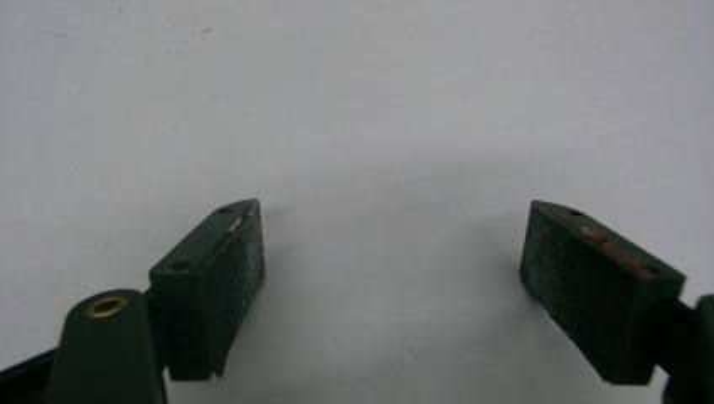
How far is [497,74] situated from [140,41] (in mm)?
154

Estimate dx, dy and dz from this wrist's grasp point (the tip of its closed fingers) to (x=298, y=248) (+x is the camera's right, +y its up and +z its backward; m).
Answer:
(-0.028, -0.007, -0.001)

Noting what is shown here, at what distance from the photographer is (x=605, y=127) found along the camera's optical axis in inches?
5.25

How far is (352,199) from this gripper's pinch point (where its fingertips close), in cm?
1.6

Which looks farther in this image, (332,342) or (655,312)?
(332,342)

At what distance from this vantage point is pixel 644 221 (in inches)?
4.53

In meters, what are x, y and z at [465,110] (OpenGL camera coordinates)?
(0.041, 0.035, -0.138)

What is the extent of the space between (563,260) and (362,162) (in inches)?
2.78

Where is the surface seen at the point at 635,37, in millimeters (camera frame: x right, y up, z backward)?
(120, 71, -156)

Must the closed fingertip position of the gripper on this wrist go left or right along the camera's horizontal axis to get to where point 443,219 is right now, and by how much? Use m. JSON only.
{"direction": "right", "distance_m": 0.018}

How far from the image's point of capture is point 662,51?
0.152m

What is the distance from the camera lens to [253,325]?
104 millimetres

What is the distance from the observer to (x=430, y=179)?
0.124 metres

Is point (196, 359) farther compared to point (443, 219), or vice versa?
point (443, 219)

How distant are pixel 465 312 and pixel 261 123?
0.096m

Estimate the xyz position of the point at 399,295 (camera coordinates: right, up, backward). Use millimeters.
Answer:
(12, -27, -107)

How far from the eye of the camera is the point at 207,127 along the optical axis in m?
0.137

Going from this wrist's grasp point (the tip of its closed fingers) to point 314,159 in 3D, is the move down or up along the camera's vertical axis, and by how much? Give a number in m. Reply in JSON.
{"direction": "up", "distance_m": 0.023}

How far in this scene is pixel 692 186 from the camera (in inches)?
4.75

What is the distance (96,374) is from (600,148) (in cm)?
15.1

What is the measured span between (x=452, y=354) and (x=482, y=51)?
0.121 metres

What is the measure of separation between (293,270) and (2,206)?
10.4 centimetres

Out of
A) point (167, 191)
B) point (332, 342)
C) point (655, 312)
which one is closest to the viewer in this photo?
point (655, 312)

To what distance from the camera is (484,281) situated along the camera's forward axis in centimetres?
10.8

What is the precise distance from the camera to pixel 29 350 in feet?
0.334

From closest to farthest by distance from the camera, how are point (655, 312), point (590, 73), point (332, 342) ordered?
point (655, 312), point (332, 342), point (590, 73)
